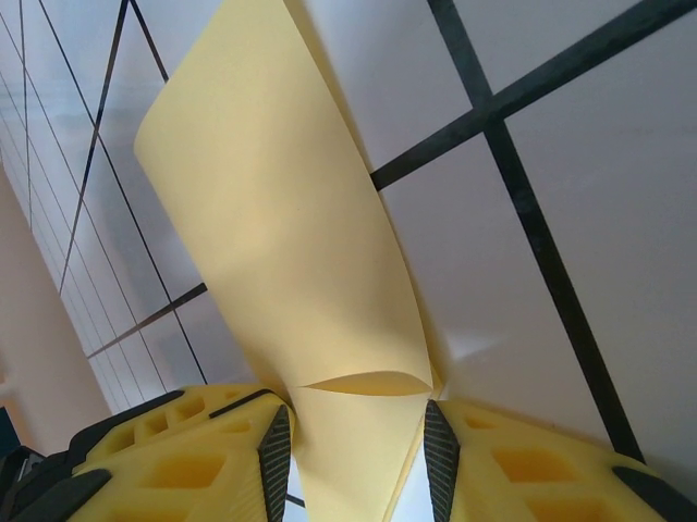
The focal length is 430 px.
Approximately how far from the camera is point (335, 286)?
0.11 metres

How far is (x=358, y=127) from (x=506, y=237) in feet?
0.12

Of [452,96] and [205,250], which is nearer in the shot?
[452,96]

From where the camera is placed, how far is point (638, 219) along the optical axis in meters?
0.06

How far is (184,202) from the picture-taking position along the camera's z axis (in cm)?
15.9

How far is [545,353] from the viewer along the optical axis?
2.91 inches

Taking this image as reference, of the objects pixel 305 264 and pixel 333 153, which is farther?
pixel 305 264

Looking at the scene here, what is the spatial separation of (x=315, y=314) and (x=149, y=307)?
0.585 feet

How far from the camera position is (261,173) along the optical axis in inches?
4.61

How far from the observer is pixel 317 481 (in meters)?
0.15

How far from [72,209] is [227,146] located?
283 mm

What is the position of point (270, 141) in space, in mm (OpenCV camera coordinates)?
(-20, -32, 110)

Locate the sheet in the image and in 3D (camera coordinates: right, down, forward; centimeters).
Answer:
(283,218), at (-1.7, -1.3, 11.7)

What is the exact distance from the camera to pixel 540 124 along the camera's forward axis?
62 mm

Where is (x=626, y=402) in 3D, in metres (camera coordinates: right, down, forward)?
(0.043, 0.021, 0.066)

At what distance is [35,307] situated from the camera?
626 millimetres

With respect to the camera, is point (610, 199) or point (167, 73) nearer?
point (610, 199)

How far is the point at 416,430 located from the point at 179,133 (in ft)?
0.39
